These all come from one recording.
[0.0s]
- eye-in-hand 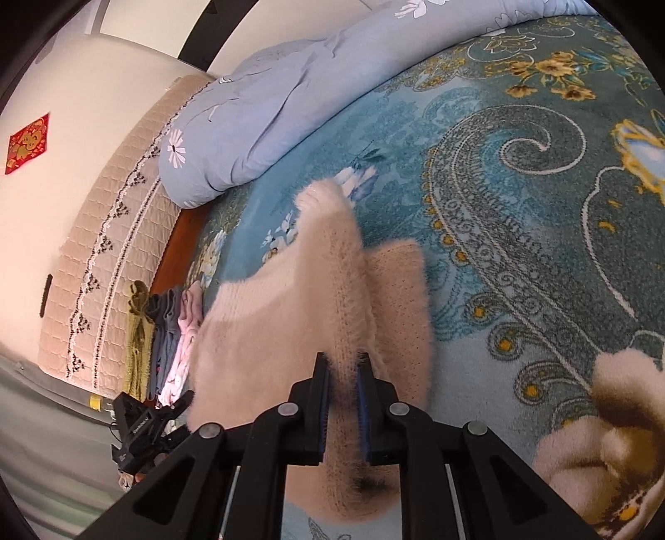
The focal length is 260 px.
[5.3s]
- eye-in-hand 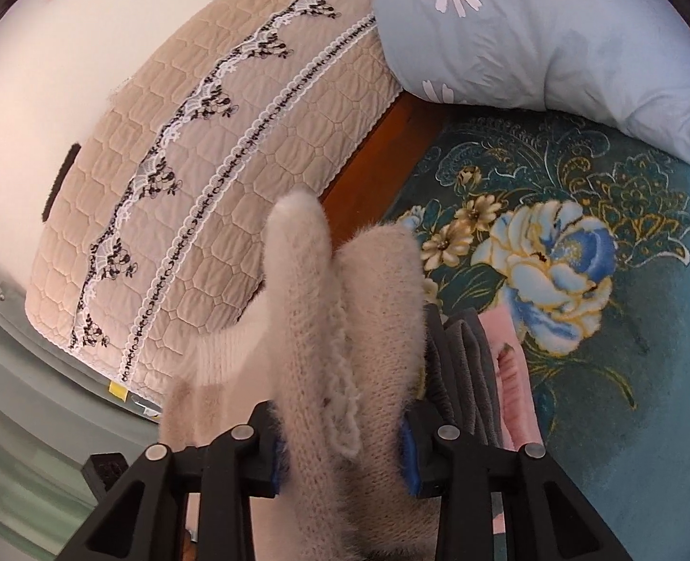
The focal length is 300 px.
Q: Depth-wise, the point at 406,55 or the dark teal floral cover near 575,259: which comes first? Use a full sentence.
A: Between the dark teal floral cover near 575,259 and the point at 406,55, the nearer to the camera turns out to be the dark teal floral cover near 575,259.
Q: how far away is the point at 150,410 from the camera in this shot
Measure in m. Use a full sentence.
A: The depth of the point at 150,410 is 0.582 m.
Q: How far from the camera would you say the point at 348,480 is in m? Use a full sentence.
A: From the look of it, the point at 348,480 is 0.080 m from the camera.
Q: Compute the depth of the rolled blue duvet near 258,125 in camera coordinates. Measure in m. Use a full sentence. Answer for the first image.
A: The z-distance from the camera to the rolled blue duvet near 258,125 is 0.533 m.
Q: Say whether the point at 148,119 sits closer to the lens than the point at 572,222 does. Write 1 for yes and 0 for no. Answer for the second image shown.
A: 0
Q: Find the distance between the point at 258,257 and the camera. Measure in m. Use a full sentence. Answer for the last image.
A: The point at 258,257 appears at a camera distance of 0.514 m.
